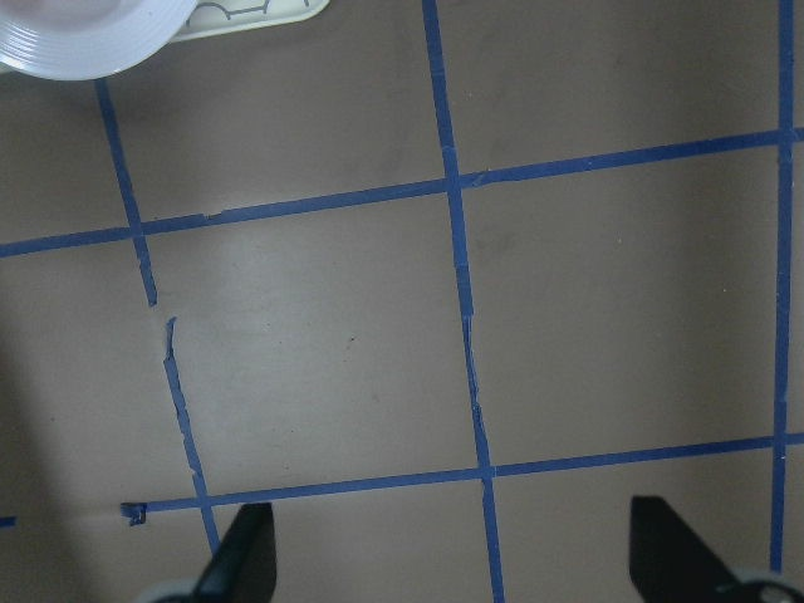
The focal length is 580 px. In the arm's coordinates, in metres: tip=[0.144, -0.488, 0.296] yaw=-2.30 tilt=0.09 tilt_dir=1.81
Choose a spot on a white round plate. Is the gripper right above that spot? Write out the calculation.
White round plate: pixel (52, 38)
Where the gripper would land: (439, 305)
Error right in the image ~ -0.265 m
Error up in the image ~ 0.198 m
Image right, in the arm's axes = (cos(yaw), sin(yaw)) = (cos(-2.30), sin(-2.30)) = (-0.666, -0.746)
Image up, in the arm's axes = (-sin(yaw), cos(yaw)) = (0.746, -0.666)
Move = error right * image right + error up * image up = -0.265 * (-0.666, -0.746) + 0.198 * (0.746, -0.666) = (0.324, 0.066) m
Target = tip + move = (0.144, -0.488) + (0.324, 0.066) = (0.468, -0.422) m
Distance to move = sqrt(0.324**2 + 0.066**2) = 0.331 m
Lined up (within 0.02 m)? 0.331 >= 0.02, so no
